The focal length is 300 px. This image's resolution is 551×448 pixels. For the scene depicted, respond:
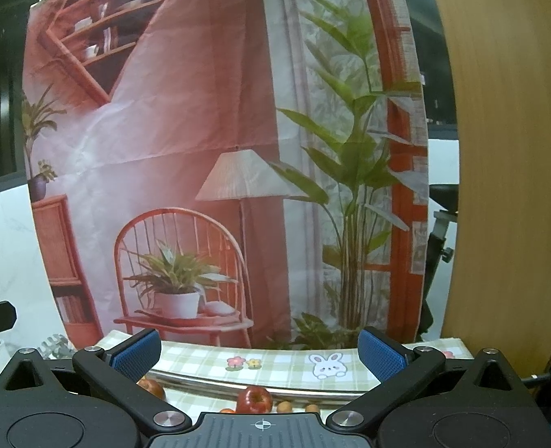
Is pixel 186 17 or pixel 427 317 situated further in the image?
pixel 427 317

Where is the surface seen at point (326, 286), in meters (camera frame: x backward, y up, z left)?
(-0.824, -0.171, -0.142)

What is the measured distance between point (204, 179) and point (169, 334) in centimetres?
50.7

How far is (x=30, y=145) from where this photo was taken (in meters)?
0.774

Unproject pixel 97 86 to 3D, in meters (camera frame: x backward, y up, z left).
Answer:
(-0.734, 0.432, 0.521)

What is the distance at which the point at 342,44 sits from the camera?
680mm

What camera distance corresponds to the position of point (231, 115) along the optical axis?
0.739 meters

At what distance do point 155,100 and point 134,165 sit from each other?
0.192 metres

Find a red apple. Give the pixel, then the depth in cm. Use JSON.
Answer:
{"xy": [255, 399], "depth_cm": 43.9}

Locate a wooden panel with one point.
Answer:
[517,178]

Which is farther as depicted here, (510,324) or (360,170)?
(360,170)

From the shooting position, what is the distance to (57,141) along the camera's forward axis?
0.770m

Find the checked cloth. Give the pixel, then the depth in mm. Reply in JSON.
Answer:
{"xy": [282, 365], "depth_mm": 605}

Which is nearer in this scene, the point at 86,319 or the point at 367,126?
the point at 367,126

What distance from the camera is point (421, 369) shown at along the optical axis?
2.81 inches

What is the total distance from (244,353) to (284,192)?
0.408 m

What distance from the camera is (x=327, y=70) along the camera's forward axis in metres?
0.700

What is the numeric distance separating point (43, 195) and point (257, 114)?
74.9 cm

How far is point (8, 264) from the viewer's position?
101.8cm

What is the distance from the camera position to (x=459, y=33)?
19.78 inches
